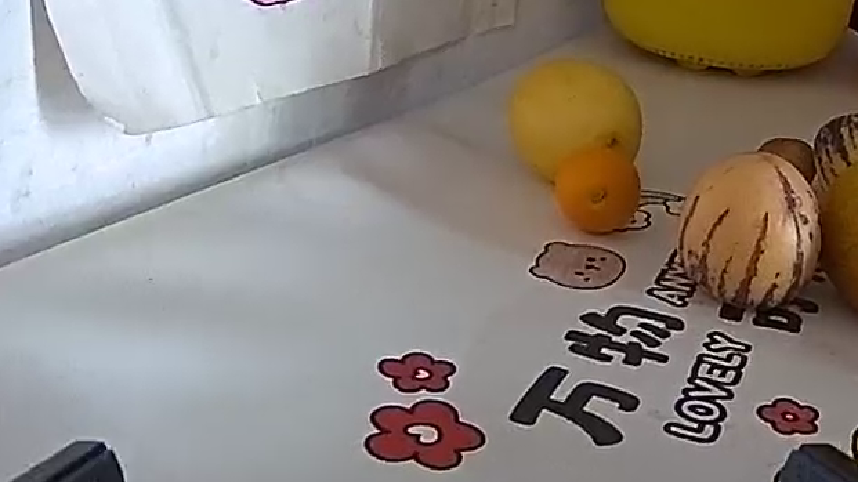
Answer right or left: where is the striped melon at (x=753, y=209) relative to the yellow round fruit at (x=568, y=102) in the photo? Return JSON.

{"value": "right"}

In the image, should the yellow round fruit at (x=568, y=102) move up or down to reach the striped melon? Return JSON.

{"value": "down"}

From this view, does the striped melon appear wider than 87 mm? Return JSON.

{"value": false}

